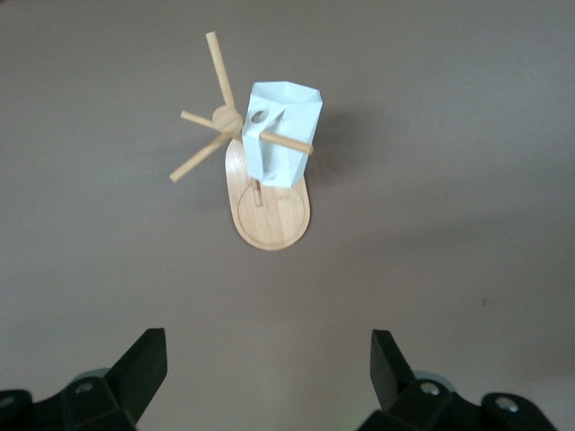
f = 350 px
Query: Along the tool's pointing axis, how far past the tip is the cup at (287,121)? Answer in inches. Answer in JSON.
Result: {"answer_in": 8.1}
